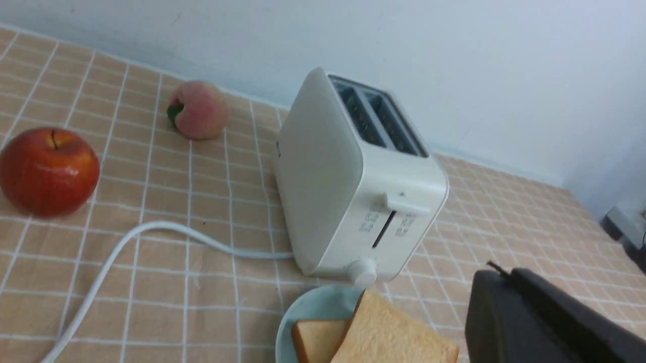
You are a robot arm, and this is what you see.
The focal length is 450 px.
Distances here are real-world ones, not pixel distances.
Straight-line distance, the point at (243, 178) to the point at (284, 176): 8.1 cm.
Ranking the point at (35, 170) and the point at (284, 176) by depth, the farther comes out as the point at (284, 176).
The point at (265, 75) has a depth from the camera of 77.0 cm.
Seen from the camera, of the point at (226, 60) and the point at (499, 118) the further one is the point at (499, 118).
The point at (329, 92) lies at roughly 52.1 cm from the camera.
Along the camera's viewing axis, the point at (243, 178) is 61.8 cm out.
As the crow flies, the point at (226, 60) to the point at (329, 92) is 29.1 cm.
